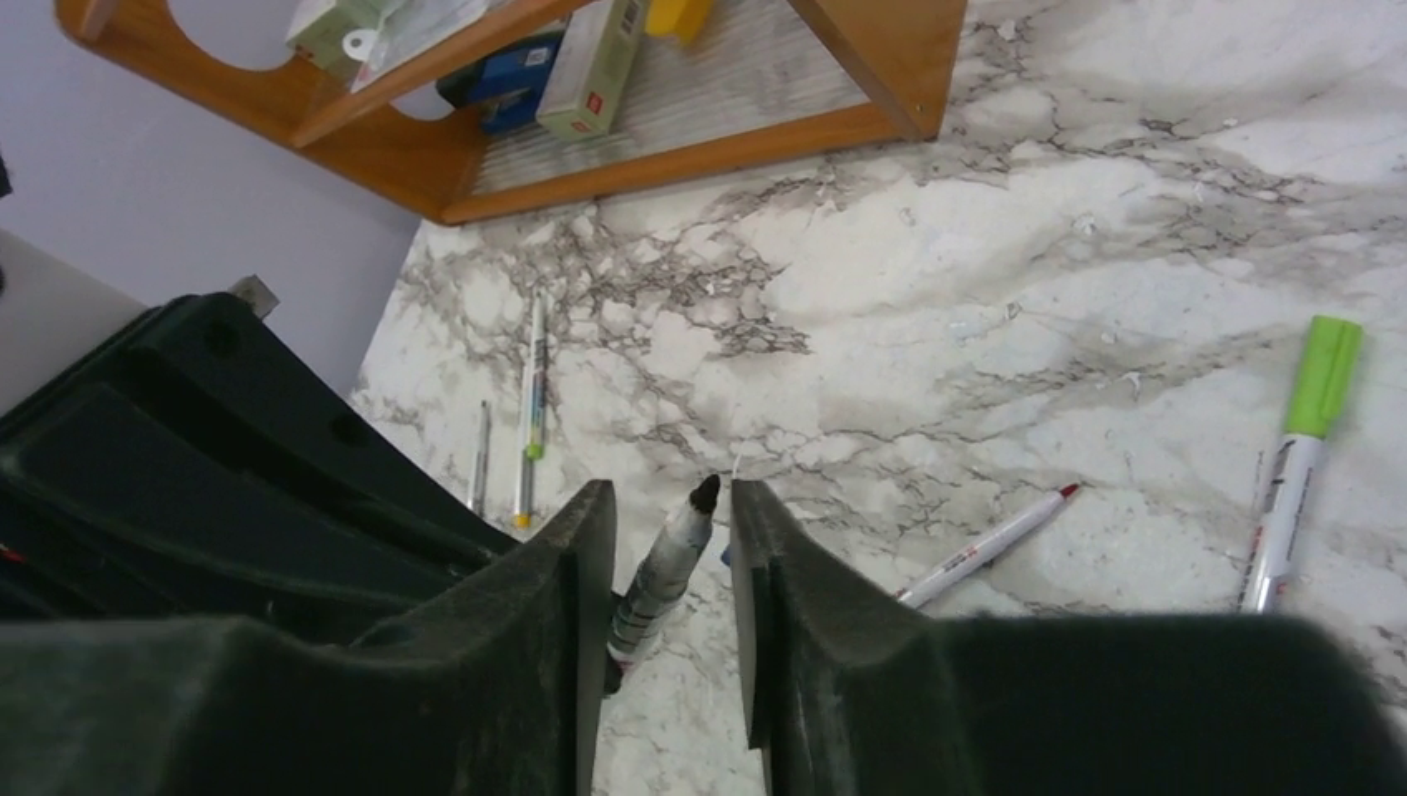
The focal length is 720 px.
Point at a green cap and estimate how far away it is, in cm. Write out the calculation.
Position in the image: (1336, 335)
Endpoints: (1307, 436), (1339, 319)
Size in the image = sqrt((1339 - 1307)**2 + (436 - 319)**2) = 121 px
Real size ~ 3.9 cm
Distance from the camera = focal length * real size / size in the image = 720 * 3.9 / 121 = 23.2 cm
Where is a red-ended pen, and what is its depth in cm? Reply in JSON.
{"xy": [1032, 518], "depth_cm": 27.5}
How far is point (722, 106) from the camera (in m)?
0.466
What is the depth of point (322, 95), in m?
0.574
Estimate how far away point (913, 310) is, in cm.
34.3
